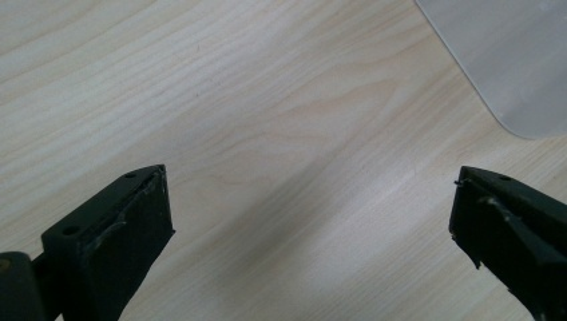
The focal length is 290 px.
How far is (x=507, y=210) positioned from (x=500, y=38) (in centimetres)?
16.9

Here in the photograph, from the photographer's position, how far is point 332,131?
0.166 meters

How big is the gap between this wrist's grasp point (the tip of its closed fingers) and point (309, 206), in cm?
5.1

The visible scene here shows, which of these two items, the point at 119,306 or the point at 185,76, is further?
the point at 185,76

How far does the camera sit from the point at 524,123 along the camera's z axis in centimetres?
18.1

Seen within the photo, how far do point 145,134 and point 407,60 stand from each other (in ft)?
0.519

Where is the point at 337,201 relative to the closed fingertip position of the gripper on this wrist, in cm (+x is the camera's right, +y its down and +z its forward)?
(2.1, 1.5, 4.9)

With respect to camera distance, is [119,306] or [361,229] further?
[361,229]

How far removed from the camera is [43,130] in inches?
5.89

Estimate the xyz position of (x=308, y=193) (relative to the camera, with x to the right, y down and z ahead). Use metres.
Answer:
(0.014, 0.018, 0.161)

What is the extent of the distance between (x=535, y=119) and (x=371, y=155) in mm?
112

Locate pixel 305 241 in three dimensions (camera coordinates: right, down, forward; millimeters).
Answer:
(12, 44, 158)

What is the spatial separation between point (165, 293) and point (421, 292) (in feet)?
0.458

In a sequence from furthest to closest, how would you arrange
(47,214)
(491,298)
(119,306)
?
(491,298)
(47,214)
(119,306)

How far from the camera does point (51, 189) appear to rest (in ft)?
0.483

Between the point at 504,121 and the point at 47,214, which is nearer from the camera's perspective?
the point at 47,214

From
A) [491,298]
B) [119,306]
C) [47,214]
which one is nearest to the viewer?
[119,306]

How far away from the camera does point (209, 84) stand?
6.35 inches

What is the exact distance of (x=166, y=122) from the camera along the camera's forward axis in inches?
6.17

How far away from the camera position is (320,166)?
0.536 ft

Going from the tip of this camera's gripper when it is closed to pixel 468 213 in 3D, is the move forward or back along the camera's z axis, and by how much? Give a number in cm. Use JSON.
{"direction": "back", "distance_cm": 3.1}

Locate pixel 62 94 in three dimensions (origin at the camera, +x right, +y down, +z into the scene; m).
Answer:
(-0.117, -0.035, 0.152)

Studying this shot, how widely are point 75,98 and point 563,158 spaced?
11.42 inches

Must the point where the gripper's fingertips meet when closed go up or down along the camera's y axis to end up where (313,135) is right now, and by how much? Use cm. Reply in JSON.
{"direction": "up", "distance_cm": 2.2}

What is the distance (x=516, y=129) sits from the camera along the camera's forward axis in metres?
0.180

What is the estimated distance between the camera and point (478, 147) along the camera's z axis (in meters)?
0.176

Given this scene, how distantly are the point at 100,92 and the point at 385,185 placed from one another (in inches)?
6.49
